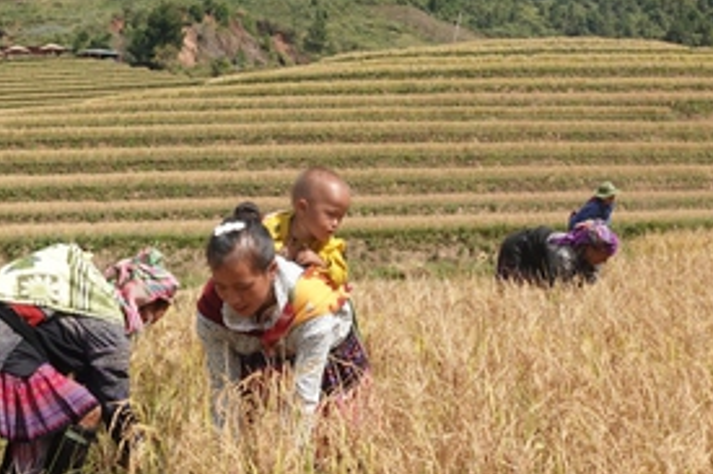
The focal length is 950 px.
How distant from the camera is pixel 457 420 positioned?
3016mm

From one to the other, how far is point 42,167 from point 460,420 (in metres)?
24.3

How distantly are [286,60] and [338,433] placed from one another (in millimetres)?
63312

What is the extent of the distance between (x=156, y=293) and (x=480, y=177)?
71.2ft

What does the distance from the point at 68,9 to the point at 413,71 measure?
1497 inches

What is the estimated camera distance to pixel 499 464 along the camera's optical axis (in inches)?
100

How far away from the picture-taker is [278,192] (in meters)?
23.8

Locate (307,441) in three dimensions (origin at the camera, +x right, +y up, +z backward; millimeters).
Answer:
(-149, -581, -2737)

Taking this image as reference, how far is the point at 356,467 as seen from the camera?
2.61m

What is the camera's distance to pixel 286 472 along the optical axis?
2.55 m

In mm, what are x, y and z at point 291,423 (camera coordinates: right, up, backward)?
(-194, -534, -2746)

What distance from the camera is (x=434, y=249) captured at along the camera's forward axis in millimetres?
20390

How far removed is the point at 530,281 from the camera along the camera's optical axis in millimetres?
7021

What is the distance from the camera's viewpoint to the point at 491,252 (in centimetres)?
2039

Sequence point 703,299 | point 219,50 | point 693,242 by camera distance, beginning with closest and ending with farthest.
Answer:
1. point 703,299
2. point 693,242
3. point 219,50

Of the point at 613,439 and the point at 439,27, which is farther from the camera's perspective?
the point at 439,27

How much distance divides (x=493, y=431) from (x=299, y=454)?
57 centimetres

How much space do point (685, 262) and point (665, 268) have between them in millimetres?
723

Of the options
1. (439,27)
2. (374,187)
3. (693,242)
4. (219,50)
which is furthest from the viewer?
(439,27)

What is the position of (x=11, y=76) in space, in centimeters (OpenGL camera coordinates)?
(-1704, 799, -4449)

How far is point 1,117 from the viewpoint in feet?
102

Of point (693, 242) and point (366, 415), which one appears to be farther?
point (693, 242)

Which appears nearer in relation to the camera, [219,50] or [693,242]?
[693,242]
